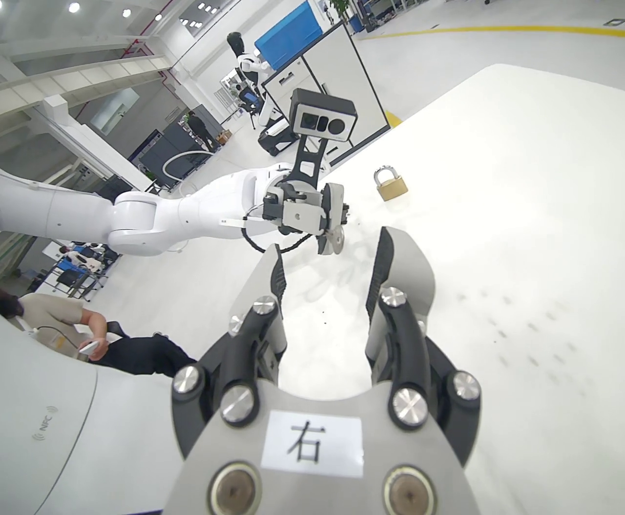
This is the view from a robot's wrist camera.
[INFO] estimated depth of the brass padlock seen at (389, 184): 377mm
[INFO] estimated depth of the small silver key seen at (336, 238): 250mm
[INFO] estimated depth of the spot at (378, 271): 105mm
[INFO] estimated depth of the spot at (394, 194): 383mm
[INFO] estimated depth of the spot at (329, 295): 346mm
